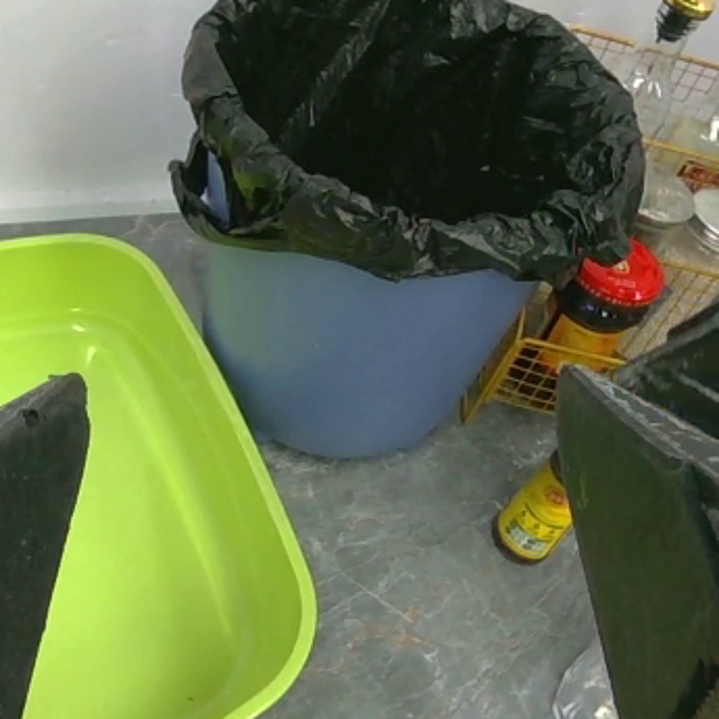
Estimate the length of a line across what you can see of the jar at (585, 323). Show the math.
Actual size ≈ 10.8 cm
Edges: (551, 369), (645, 245)
Size in pixels = √((645 - 551)² + (369 - 245)²) = 156 px
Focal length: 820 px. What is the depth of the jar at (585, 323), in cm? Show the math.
Distance = focal length · actual size / size in pixels = 820 · 10.8 / 156 = 56.8 cm
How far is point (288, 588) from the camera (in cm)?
46.2
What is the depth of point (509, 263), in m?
0.383
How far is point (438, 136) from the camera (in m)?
0.587
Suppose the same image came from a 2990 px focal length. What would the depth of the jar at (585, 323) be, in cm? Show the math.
Distance = focal length · actual size / size in pixels = 2990 · 10.8 / 156 = 207.0 cm
